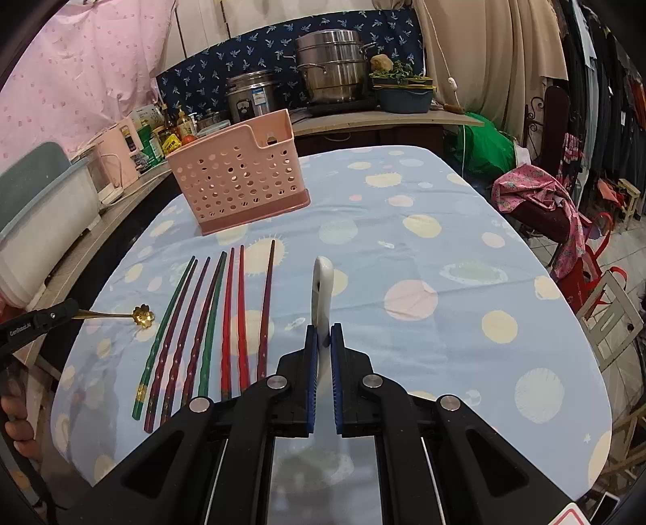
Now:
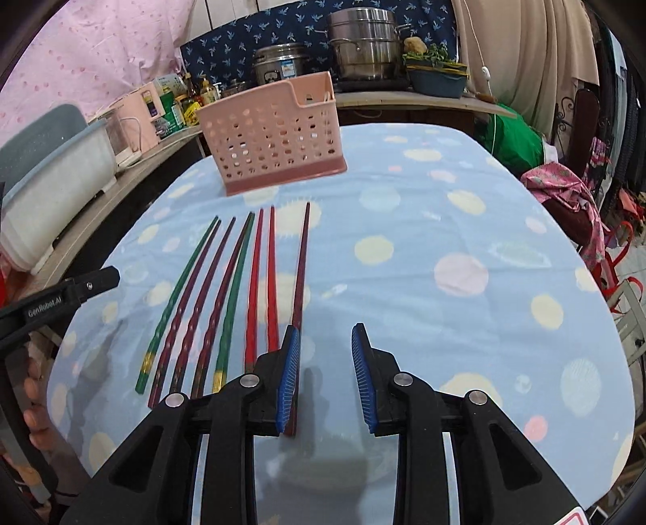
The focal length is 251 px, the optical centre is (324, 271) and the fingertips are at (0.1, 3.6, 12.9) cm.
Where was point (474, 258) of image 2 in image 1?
[425, 283]
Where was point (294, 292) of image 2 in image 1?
[260, 326]
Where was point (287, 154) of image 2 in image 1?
[252, 194]
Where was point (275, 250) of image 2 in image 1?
[244, 287]
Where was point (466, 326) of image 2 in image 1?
[415, 349]
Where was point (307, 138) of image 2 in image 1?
[269, 177]
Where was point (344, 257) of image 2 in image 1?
[304, 291]
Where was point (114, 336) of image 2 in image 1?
[109, 370]
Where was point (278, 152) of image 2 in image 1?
[244, 192]
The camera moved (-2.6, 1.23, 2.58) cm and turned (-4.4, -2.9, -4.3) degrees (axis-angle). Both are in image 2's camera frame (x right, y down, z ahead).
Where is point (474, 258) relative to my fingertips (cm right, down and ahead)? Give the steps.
Match in image 1: (425, 283)
Lens distortion: too large to triangulate
Depth: about 19.1 cm
Right of the camera: about 13.1 cm
Down from the camera: about -1.1 cm
Offset = (right, down, depth) - fingertips = (13.1, -1.1, 19.1) - (0.1, 3.6, 12.9) = (13.0, -4.7, 6.2) cm
Between the fingers? no
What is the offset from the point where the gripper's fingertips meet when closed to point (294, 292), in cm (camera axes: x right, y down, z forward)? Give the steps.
Match in image 1: (260, 326)
Lens distortion: too large to triangulate
Depth: about 20.3 cm
Right of the camera = (x - centre x) * depth / focal length = (294 - 324) * 20.3 / 251 = -2.4 cm
Down from the camera = (y - centre y) * depth / focal length = (292 - 271) * 20.3 / 251 = 1.7 cm
Offset = (right, down, depth) - fingertips = (-2.4, 1.7, 20.3) - (0.1, 3.6, 12.9) = (-2.5, -1.9, 7.4) cm
Between the fingers? no
